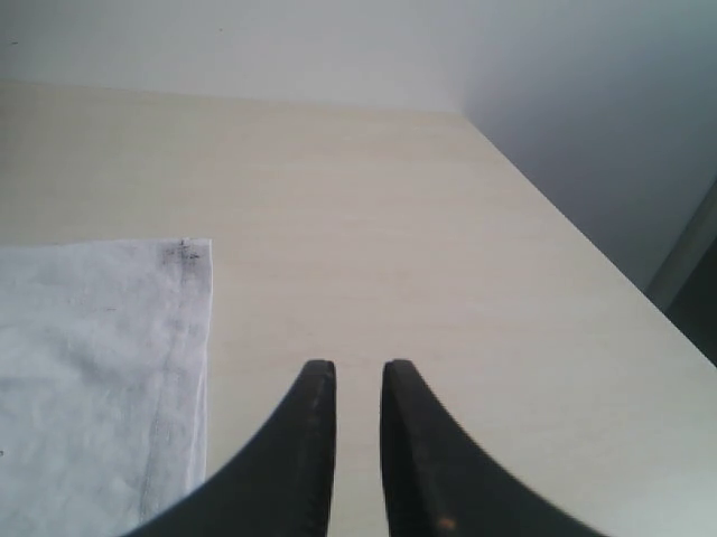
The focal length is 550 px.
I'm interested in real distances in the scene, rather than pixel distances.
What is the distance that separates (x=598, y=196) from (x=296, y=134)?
527 millimetres

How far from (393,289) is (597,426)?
168 mm

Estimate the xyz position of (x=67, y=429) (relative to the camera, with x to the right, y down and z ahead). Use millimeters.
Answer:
(-150, 95, 289)

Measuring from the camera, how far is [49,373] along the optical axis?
313 millimetres

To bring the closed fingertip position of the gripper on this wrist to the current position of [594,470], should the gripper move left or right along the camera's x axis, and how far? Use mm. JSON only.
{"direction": "right", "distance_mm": 142}

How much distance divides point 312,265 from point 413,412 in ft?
1.144

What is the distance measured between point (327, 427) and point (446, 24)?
64.6cm

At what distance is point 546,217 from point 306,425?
53.7cm

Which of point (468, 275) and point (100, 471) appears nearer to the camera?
point (100, 471)

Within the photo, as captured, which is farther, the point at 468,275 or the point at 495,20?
the point at 495,20

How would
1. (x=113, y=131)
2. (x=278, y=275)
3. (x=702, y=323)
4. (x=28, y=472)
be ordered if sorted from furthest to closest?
(x=702, y=323), (x=113, y=131), (x=278, y=275), (x=28, y=472)

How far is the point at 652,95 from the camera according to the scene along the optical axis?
0.783m

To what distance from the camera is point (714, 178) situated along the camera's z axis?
92.0 centimetres

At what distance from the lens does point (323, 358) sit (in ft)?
1.187

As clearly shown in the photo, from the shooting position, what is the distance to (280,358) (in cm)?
35.5

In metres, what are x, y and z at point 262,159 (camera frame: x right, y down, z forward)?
(-0.096, -0.088, 0.562)

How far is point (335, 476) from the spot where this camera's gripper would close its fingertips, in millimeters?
199

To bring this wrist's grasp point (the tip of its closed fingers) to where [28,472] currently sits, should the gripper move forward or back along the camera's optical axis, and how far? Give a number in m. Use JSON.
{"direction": "forward", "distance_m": 0.146}

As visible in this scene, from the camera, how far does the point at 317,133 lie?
0.636 metres

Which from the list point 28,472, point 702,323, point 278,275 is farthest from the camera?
point 702,323

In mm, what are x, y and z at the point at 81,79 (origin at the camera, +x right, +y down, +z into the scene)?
(-302, -182, 610)

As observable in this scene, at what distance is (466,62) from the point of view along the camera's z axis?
69.6 centimetres

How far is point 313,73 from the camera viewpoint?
665mm

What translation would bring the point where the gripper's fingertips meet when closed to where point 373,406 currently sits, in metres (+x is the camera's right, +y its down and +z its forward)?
(0.011, 0.067, 0.218)

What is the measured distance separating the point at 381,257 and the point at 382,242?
23 mm

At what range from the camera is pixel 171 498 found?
270 millimetres

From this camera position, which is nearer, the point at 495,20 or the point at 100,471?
the point at 100,471
